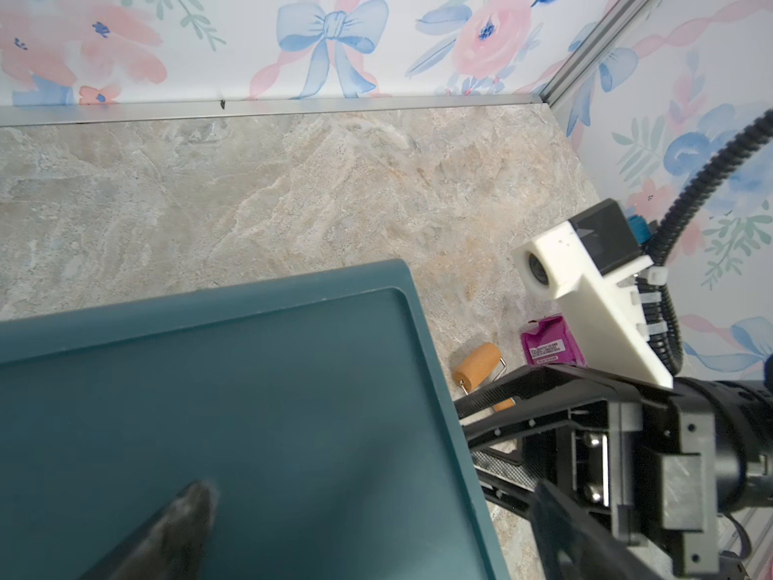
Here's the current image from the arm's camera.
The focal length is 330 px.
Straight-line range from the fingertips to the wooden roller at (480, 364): 30.4 centimeters.
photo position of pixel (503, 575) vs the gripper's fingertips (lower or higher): Lower.
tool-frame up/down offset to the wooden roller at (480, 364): 13.7 centimeters down.
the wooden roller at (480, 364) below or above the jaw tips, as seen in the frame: Above.
